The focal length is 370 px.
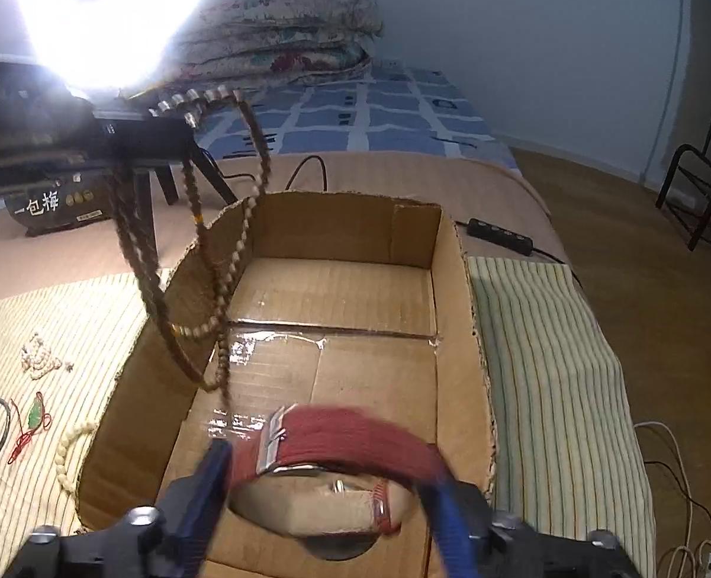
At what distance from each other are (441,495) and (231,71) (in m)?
1.154

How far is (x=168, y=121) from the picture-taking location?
111mm

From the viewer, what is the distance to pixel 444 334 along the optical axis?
231mm

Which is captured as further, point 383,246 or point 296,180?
point 296,180

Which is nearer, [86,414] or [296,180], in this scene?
[86,414]

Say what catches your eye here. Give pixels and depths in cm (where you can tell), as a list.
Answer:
- necklace (222, 305)
- green pendant (33, 419): 19.3 cm
- pale bead bracelet (71, 449)
- striped mat (542, 353): 24.1 cm
- small bead string (39, 356)
- red fabric-strap watch (347, 437)

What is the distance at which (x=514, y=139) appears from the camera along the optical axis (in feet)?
4.843

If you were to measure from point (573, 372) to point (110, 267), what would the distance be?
17.46 inches

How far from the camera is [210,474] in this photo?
0.082 meters

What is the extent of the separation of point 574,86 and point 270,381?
1759 mm

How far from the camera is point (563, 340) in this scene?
249 mm

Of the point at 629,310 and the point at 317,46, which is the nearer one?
the point at 629,310

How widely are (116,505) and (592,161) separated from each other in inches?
79.01

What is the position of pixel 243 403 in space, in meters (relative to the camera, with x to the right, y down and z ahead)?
(-0.069, 0.069, 0.209)

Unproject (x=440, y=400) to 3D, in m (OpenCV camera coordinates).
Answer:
(0.052, 0.065, 0.207)

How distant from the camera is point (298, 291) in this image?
0.280 m

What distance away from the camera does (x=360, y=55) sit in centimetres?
88.9

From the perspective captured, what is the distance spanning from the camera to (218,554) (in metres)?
0.141
